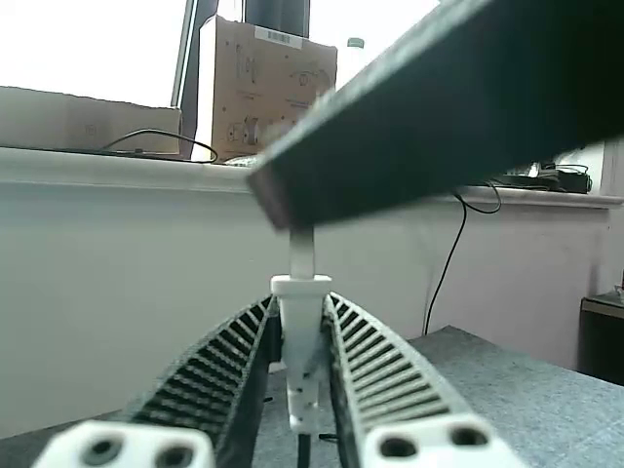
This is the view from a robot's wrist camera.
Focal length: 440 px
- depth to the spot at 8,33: 55.7 cm
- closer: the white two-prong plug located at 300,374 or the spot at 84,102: the white two-prong plug located at 300,374
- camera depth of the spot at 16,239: 39.8 cm
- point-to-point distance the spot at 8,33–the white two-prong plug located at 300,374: 64.8 cm
